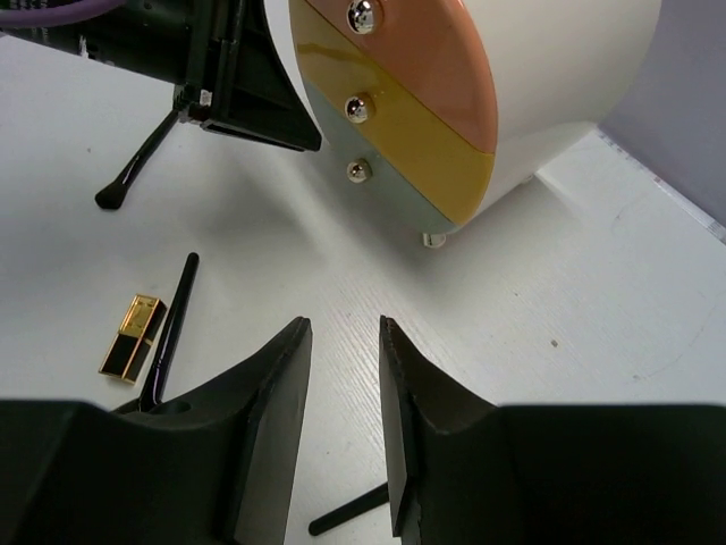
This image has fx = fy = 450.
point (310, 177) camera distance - 18.8 inches
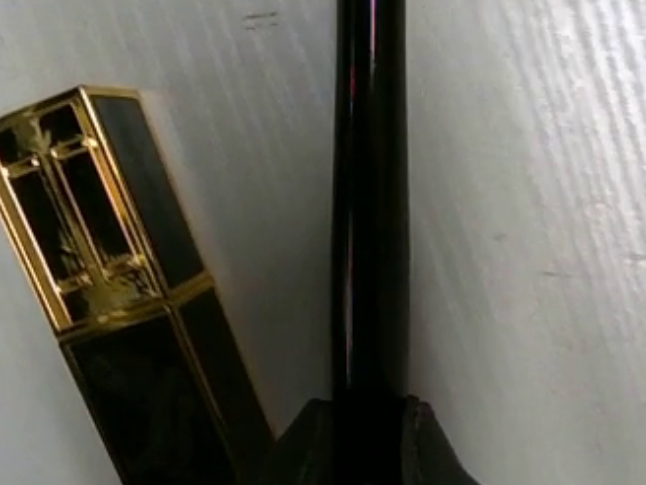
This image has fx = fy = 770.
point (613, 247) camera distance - 5.4 inches
